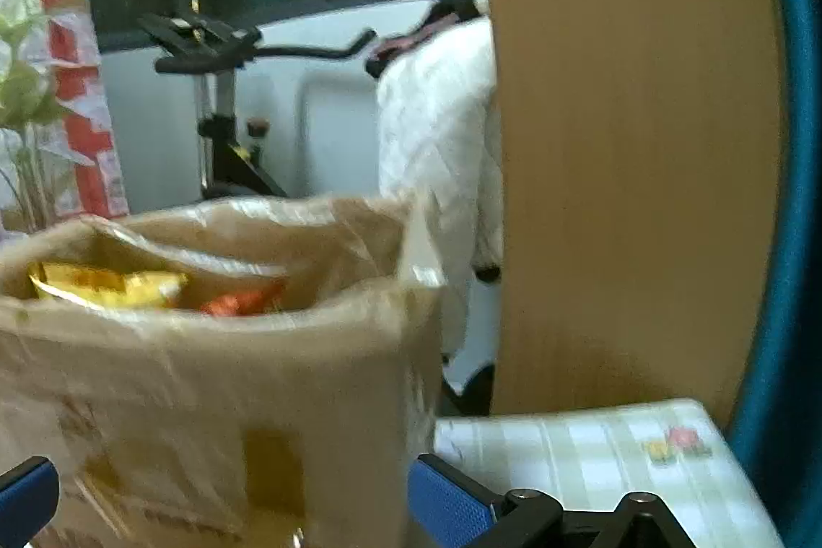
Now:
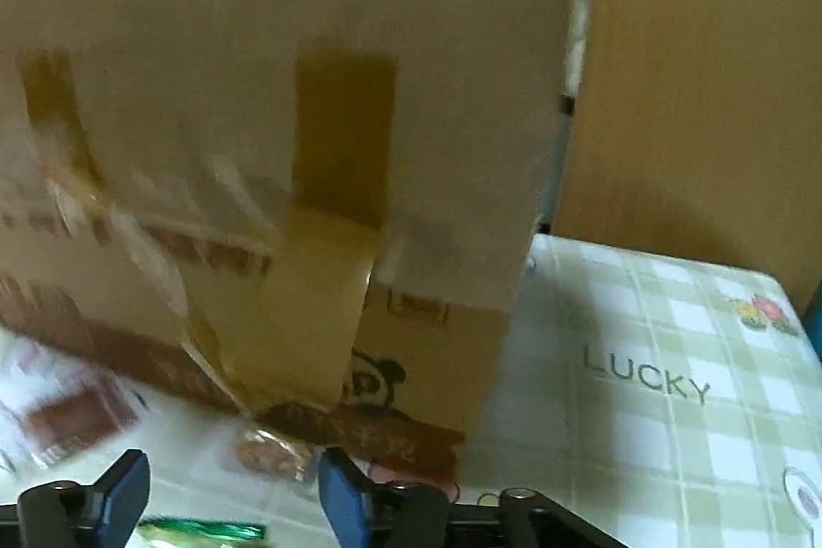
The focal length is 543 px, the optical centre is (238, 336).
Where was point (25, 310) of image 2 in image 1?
[61, 544]
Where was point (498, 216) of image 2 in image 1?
[376, 506]
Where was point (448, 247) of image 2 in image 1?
[348, 524]
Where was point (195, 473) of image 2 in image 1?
out of view
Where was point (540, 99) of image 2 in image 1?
[392, 444]
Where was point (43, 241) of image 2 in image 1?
[75, 505]
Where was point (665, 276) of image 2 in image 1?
[579, 436]
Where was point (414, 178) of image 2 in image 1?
[320, 491]
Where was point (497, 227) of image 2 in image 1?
[377, 512]
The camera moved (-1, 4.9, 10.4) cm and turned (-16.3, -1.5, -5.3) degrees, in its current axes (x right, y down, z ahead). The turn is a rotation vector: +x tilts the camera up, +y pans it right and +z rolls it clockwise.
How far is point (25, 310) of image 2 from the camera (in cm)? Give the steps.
Same point in image 1: (61, 544)
Lens distortion: too large to triangulate
Depth by eye ≈ 30.3 cm
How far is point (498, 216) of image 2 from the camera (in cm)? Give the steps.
Same point in image 1: (376, 506)
Lens distortion: too large to triangulate
Depth by eye ≈ 13.9 cm
